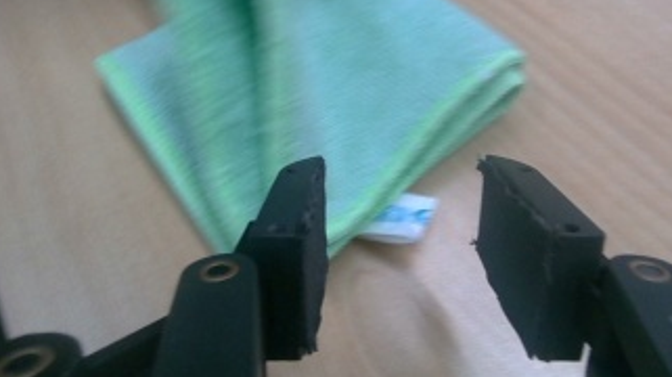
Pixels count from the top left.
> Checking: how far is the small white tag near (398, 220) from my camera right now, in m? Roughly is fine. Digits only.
0.15
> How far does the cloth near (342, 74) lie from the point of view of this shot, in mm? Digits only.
173
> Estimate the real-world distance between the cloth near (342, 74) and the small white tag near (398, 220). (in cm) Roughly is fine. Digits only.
6
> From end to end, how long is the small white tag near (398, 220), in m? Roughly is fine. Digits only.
0.02
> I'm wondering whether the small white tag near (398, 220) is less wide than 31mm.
yep
